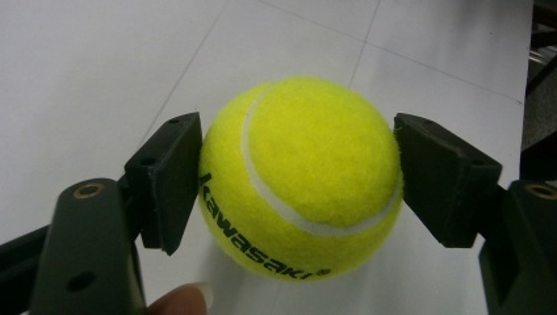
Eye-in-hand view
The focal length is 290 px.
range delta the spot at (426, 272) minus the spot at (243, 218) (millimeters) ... 64
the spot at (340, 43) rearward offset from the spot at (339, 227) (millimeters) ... 108
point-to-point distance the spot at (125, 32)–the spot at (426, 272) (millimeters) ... 215
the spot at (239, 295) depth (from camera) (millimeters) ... 131
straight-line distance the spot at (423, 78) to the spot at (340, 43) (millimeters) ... 58
